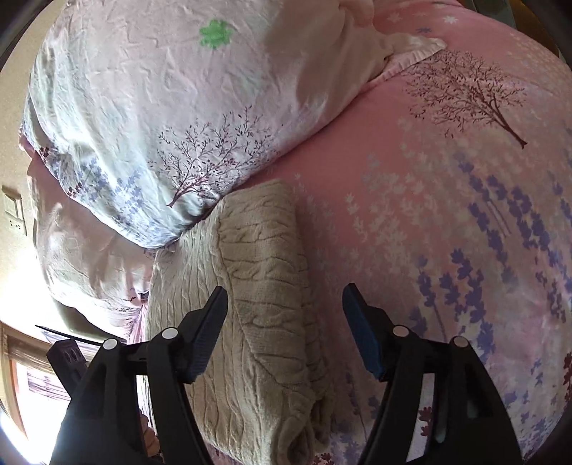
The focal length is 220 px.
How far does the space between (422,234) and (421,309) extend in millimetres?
41

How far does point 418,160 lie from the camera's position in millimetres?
118

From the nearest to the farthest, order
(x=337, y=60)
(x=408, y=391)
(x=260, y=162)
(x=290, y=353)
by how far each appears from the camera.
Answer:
(x=408, y=391) < (x=290, y=353) < (x=337, y=60) < (x=260, y=162)

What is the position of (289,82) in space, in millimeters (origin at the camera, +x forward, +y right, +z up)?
(134, 3, 109)

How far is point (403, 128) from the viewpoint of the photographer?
0.13 metres

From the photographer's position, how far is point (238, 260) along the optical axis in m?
0.15

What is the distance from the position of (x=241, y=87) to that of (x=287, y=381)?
185 millimetres

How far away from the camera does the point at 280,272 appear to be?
0.13m

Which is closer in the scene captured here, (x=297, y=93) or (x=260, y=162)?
(x=297, y=93)

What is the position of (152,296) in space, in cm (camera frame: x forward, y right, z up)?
(24.3, -17.3, -8.4)

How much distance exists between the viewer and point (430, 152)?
0.11m

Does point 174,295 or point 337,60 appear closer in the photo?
point 337,60

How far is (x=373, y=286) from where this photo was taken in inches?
4.71

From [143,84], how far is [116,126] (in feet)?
0.17

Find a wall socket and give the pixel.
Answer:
[14,210]

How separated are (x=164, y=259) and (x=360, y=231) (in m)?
0.27

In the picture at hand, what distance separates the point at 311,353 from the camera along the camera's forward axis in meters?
0.12

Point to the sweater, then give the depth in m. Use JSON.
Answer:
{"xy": [265, 321], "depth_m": 0.116}

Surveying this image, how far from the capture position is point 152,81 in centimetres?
11.6
